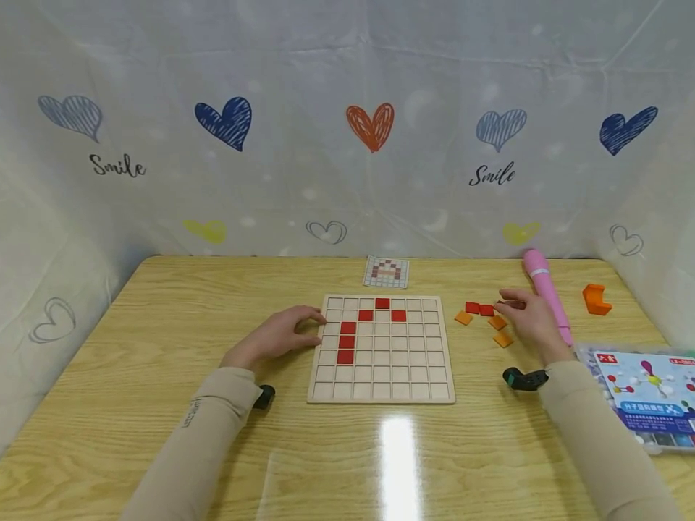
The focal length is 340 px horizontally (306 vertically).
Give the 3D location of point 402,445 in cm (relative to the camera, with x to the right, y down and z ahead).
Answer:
(7.5, 28.0, 46.1)

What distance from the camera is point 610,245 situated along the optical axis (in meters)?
0.658

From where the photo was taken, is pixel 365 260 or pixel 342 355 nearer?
pixel 342 355

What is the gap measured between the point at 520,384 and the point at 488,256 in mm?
323

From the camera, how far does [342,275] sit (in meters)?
0.708

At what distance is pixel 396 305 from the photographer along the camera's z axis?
0.631 m

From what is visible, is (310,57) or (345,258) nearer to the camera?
(310,57)

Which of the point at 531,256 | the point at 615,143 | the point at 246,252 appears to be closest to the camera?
the point at 615,143

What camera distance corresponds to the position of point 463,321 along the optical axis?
23.65 inches

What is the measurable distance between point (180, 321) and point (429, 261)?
483 mm

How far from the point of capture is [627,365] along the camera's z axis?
1.556ft

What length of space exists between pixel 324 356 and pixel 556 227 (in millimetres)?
527

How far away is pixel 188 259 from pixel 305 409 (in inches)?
17.05

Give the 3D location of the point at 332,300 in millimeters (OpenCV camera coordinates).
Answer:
(-26, 83, 655)

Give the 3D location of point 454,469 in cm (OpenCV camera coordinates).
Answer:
(14.0, 30.4, 43.5)

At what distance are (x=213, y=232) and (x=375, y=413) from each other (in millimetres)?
476

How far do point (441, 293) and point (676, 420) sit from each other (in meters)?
0.392

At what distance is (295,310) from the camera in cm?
57.1

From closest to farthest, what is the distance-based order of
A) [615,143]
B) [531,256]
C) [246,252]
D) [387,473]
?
[387,473] → [615,143] → [531,256] → [246,252]

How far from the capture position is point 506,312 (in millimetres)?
558

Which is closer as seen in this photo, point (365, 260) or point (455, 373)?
point (455, 373)

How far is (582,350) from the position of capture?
0.512 metres

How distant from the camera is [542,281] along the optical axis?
0.616 metres
